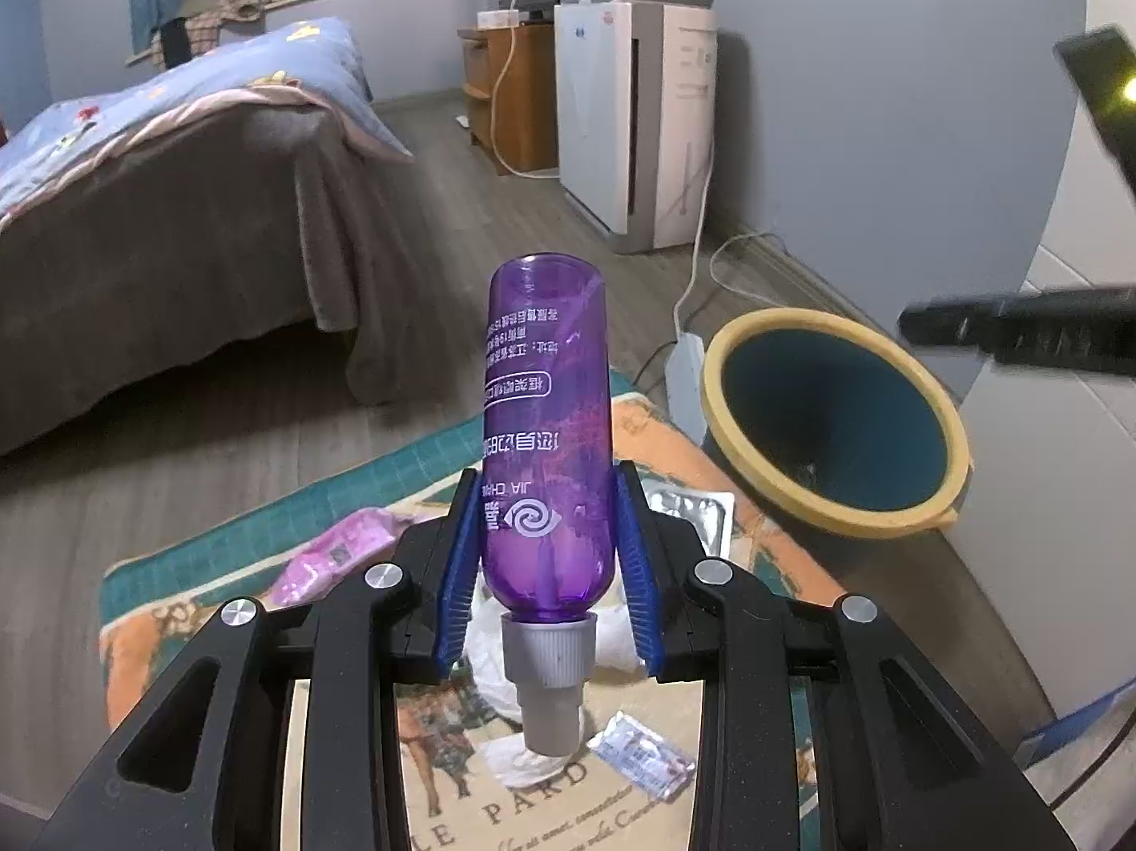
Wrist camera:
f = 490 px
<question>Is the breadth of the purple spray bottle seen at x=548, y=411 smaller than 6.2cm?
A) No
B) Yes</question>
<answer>B</answer>
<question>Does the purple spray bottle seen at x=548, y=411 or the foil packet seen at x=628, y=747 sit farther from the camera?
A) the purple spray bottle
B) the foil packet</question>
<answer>B</answer>
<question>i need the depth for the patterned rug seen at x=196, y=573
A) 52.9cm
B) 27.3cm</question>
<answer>B</answer>
